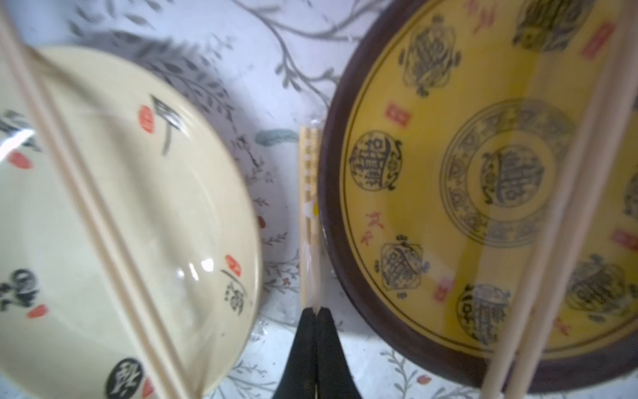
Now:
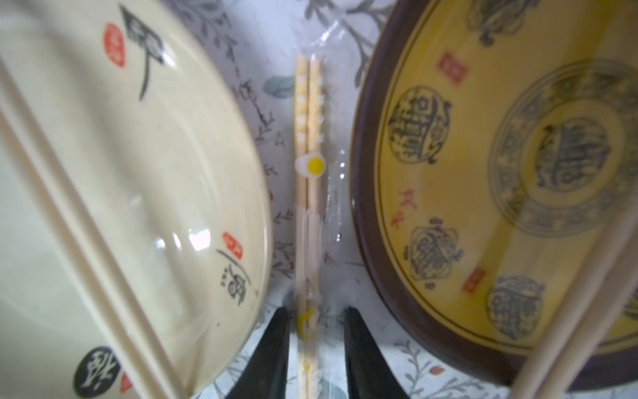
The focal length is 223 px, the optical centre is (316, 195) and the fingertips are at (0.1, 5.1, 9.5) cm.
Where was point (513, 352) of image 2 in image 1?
[486, 356]
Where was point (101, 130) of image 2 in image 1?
[135, 179]
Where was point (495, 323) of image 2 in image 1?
[467, 329]
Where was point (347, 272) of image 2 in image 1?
[331, 286]
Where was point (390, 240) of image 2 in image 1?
[361, 256]
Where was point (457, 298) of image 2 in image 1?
[429, 307]
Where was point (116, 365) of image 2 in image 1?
[140, 374]
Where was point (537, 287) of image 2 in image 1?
[503, 294]
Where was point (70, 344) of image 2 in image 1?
[104, 354]
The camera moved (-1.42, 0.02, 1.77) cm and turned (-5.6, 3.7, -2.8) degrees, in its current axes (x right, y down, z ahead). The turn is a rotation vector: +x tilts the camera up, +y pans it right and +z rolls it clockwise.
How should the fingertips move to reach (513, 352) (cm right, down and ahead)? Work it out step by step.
Same point in image 1: (486, 356)
Lens distortion: small
Corrected for the turn = (486, 356) rotated by (5.6, -3.7, 2.8) degrees = (448, 326)
Disparity in x = 448 - 513 = -65 px
Pixels from centre = 448 - 316 = 132 px
Depth = (focal length * move right - pixels from centre * move ahead) / disparity = (223 * (-1.42) - 132 * 1.77) / (-65) = (-316.66 - 233.64) / (-65) = -550.3 / (-65) = 8.5 cm
Right of the camera: about 7.5 cm
Down from the camera: about 5.6 cm
From the fingertips = (right, down, depth) - fingertips = (7.5, 5.6, 8.5) - (0.1, 5.1, 9.5) = (7.4, 0.5, -1.0) cm
Between the fingers? no
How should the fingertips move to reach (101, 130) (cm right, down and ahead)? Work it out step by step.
Same point in image 1: (135, 179)
Lens distortion: small, but non-square pixels can throw off triangulation
Estimated depth: about 7.5 cm
Right of the camera: about -7.3 cm
Down from the camera: about -2.0 cm
From the fingertips = (right, down, depth) - fingertips = (-7.3, -2.0, 7.5) - (0.1, 5.1, 9.5) = (-7.4, -7.1, -2.0) cm
Between the fingers? no
